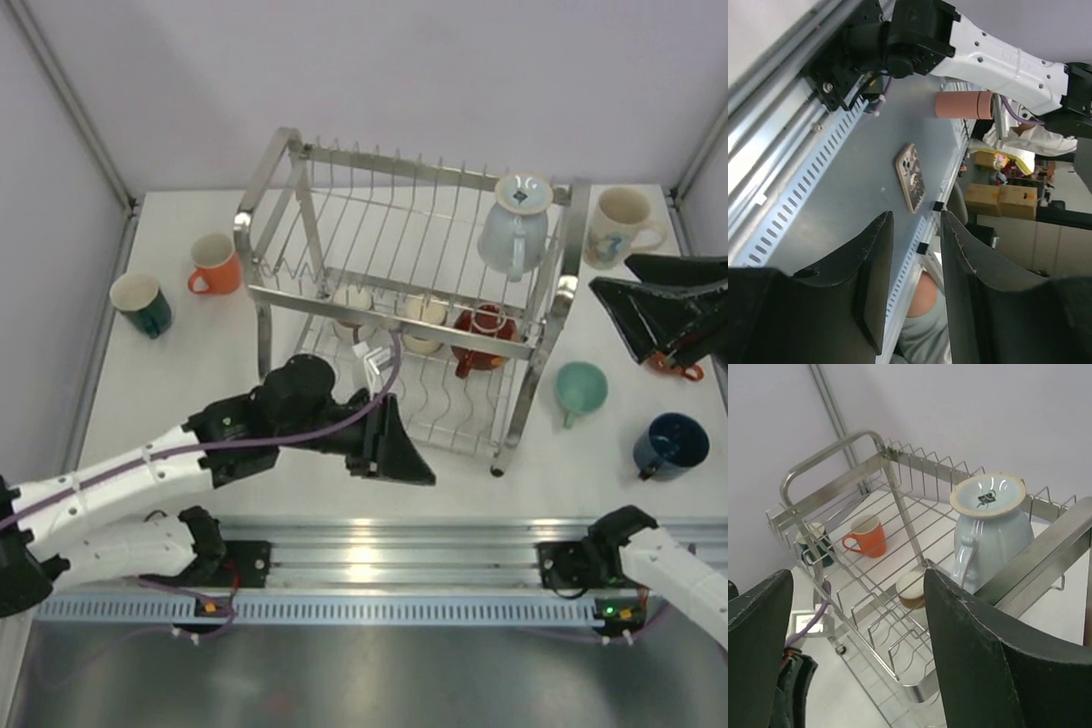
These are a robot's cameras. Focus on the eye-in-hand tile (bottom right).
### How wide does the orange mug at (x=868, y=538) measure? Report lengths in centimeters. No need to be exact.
11 centimeters.

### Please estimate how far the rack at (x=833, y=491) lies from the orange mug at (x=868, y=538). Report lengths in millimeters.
334 millimeters.

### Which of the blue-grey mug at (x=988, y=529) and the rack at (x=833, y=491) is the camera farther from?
The rack.

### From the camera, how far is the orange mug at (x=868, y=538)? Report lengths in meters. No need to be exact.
0.89 meters.

